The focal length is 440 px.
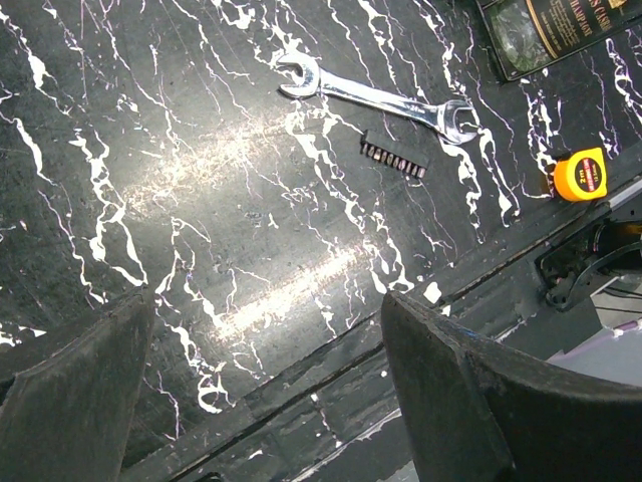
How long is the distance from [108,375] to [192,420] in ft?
1.050

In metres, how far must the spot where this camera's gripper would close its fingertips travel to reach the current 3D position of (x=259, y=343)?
0.276

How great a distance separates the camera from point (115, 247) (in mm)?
367

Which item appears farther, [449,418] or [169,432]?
[169,432]

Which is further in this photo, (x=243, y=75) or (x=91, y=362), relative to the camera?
(x=243, y=75)

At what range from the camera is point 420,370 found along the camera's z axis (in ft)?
0.375

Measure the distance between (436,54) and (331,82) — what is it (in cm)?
13.1

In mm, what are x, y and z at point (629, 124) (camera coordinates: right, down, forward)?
(380, -145, 578)

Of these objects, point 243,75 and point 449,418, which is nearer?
point 449,418

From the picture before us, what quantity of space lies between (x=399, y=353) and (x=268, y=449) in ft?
1.098

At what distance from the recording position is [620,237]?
50.6 cm

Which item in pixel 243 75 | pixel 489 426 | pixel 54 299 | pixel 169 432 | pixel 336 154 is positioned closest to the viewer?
pixel 489 426

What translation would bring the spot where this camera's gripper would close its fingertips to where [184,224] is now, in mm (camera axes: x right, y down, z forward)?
(-107, -34, 240)

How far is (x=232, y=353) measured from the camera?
15.77 inches

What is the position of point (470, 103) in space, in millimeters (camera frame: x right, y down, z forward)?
(164, -151, 499)

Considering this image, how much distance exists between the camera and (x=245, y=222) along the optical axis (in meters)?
0.408

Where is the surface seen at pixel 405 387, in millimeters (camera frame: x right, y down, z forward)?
(24, 41, 125)

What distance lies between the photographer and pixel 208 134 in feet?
1.305

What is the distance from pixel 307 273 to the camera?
1.405 feet

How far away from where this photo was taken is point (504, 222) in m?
0.511

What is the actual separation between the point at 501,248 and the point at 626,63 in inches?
11.67

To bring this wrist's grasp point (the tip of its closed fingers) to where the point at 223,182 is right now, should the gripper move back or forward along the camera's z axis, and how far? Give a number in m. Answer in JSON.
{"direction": "forward", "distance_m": 0.253}

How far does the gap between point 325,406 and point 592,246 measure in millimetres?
358

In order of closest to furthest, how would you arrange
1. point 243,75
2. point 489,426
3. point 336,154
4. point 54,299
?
point 489,426
point 54,299
point 243,75
point 336,154

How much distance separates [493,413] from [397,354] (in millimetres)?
55

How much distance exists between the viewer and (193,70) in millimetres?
394

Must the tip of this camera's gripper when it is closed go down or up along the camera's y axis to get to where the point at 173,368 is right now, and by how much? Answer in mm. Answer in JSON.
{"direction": "down", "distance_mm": 96}
